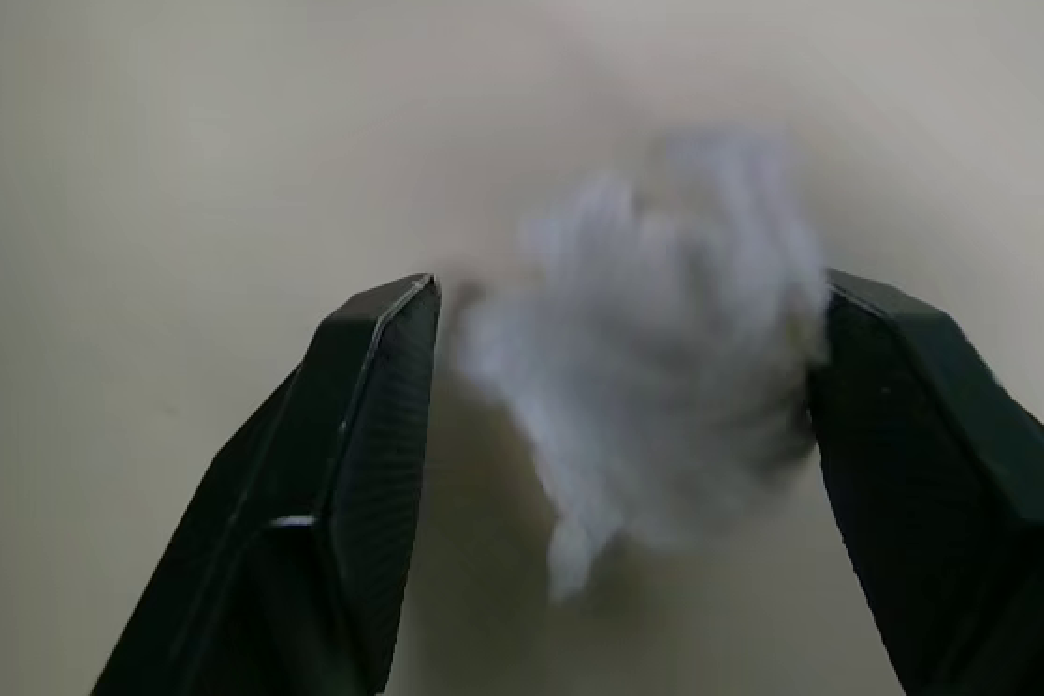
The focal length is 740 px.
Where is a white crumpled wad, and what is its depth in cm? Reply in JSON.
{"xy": [668, 335], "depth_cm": 8.7}
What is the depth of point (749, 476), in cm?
8.5
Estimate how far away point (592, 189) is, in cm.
9.9
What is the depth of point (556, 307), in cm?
9.3
